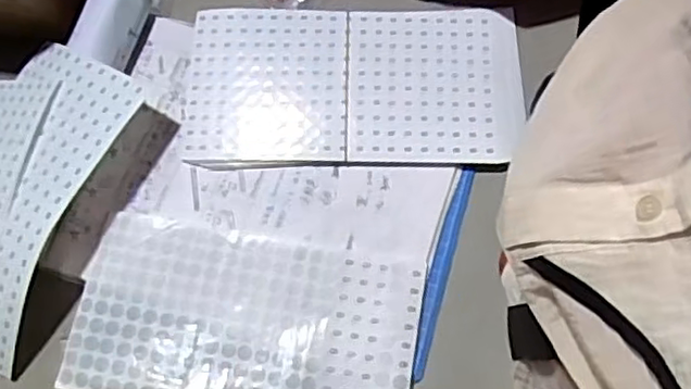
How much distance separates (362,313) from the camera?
1.576 ft

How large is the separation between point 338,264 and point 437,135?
0.117 meters

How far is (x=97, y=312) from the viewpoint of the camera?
19.15 inches

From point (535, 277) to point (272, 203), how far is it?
0.236 metres

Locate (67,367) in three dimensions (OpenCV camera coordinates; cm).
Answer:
(-18.5, 11.5, 47.7)

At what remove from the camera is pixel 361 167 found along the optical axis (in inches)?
19.99

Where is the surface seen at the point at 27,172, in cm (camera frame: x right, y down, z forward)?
(-22.0, -1.6, 48.6)

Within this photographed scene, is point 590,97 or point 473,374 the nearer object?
point 590,97

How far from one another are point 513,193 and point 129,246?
288mm

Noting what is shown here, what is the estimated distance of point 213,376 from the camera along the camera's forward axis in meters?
0.473

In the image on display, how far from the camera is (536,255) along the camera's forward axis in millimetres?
312

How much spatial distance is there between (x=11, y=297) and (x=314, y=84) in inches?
10.04

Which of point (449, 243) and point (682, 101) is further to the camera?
point (449, 243)

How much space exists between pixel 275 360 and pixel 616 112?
0.273 metres

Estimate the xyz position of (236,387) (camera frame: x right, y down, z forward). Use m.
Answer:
(-0.072, 0.126, 0.471)

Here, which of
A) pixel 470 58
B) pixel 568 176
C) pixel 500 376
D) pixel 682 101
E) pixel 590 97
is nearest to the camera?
pixel 682 101

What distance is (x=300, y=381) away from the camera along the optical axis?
1.541ft

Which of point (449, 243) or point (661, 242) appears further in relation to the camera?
point (449, 243)

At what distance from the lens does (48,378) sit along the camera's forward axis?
492 mm

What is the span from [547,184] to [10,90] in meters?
0.411

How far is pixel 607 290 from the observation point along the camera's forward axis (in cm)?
29.2

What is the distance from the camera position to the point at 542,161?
324 millimetres

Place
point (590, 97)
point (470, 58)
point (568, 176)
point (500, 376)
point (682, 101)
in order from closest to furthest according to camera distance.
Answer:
point (682, 101) → point (568, 176) → point (590, 97) → point (500, 376) → point (470, 58)
